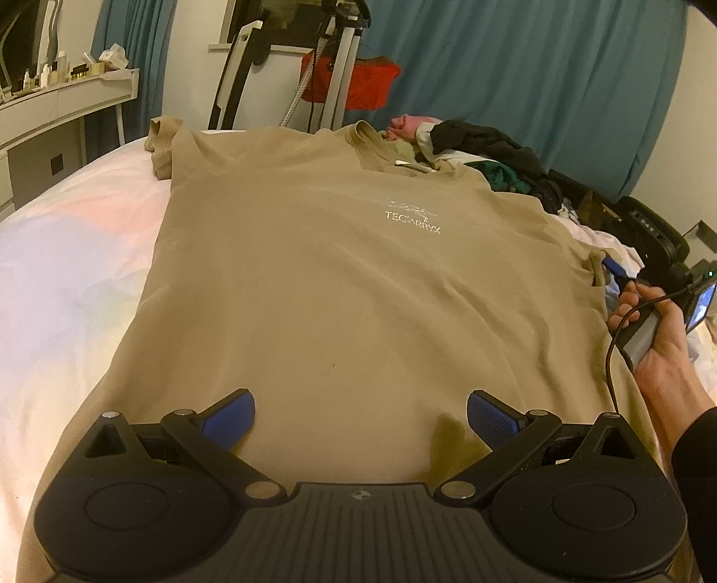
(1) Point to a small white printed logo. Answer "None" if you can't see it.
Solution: x=412, y=218
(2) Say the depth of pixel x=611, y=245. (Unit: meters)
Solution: about 0.551 m
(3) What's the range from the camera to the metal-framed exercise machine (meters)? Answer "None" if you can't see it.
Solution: about 0.795 m
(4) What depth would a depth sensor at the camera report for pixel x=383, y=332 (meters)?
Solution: about 0.222 m
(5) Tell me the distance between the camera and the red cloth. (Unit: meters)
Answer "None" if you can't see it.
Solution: about 0.937 m
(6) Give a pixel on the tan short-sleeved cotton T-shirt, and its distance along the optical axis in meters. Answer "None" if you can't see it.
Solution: x=350, y=287, 0.247 m
